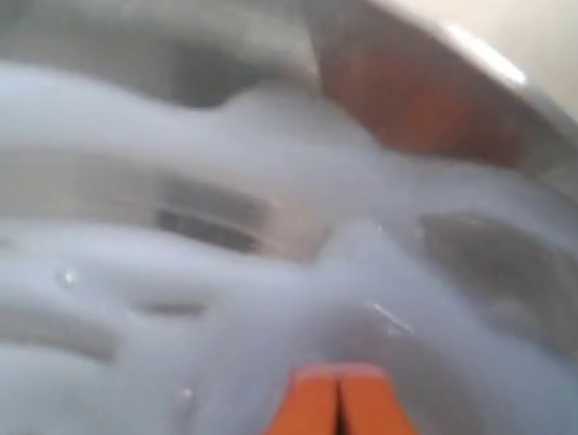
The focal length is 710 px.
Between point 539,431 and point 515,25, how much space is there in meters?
0.07

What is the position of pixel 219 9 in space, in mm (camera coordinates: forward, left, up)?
(110, 11, 32)

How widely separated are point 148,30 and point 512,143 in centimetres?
6.1

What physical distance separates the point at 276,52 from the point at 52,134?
0.121 ft

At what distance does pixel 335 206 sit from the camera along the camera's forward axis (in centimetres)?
11.8

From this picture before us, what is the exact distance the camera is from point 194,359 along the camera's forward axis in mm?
120

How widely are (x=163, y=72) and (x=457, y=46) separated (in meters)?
0.05

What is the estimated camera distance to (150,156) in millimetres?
115

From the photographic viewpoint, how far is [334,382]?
0.11m

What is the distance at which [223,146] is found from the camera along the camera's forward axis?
0.12 meters

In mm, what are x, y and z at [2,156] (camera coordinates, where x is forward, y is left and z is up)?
(113, 44, 9)

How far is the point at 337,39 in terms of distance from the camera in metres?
0.11

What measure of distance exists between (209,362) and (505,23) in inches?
2.95

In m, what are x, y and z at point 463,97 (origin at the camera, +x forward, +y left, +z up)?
(0.116, -0.029, 0.020)

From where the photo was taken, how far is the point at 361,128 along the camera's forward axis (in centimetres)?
11.6

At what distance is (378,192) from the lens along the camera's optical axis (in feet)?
0.39

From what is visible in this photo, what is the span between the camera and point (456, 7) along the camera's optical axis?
0.380 ft

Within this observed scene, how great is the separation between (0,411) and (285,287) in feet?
0.16
